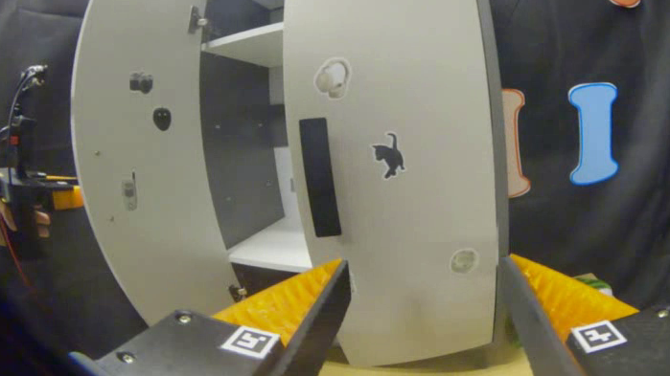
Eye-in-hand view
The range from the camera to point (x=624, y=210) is 0.612 m.
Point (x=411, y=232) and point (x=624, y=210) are 0.765 m apart.
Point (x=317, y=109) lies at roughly 0.354 m from the camera.
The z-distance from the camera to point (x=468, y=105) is 0.349 m.
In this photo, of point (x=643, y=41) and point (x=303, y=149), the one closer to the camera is point (x=303, y=149).
